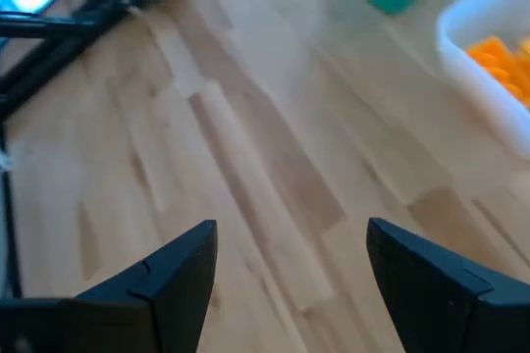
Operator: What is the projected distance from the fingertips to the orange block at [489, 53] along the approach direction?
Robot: 17.7 cm
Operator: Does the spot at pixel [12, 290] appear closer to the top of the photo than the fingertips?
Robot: No
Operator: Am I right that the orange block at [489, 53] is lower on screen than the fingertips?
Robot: No
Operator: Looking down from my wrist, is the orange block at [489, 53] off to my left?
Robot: No
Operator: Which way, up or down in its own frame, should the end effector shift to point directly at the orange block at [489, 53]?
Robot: Up
